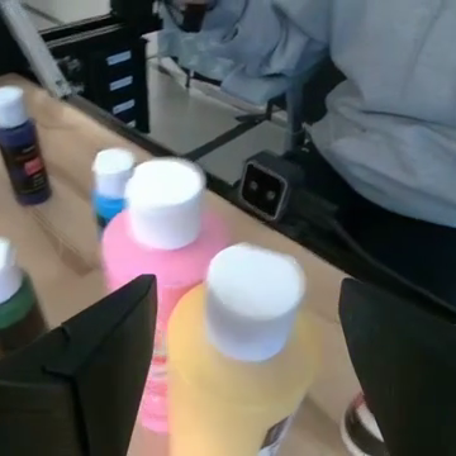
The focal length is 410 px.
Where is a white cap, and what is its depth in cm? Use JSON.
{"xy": [256, 280], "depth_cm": 11.3}
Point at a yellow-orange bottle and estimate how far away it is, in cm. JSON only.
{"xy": [242, 337], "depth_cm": 11.1}
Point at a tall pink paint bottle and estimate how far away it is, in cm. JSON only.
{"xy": [166, 236], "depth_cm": 14.5}
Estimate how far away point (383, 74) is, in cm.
58.0
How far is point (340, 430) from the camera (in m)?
0.244
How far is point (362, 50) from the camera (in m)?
0.594
